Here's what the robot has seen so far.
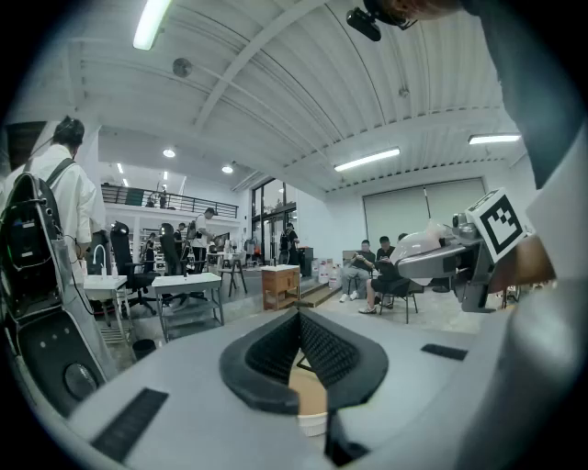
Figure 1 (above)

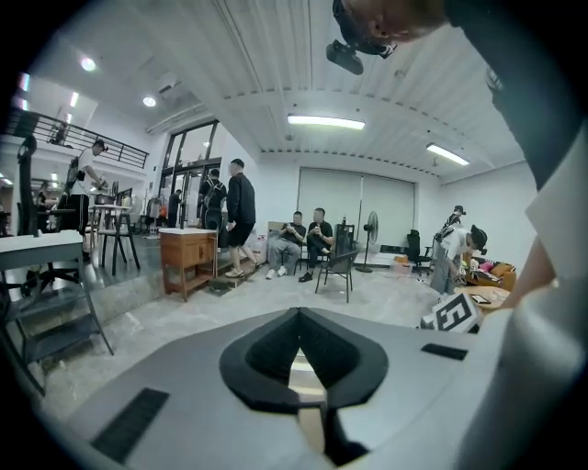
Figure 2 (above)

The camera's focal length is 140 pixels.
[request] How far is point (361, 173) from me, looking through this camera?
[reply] 350 centimeters or so.
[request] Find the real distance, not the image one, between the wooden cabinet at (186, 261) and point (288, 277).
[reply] I get 164 centimeters.
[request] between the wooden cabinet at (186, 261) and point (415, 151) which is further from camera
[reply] Farther: point (415, 151)
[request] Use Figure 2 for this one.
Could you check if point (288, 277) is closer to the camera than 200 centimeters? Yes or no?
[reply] No
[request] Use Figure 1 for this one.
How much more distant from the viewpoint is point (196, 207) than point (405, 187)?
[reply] Something like 308 centimeters.
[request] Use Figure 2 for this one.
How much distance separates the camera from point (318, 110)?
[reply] About 182 centimeters.
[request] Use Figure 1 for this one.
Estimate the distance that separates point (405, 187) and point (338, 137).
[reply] It's about 247 centimeters.
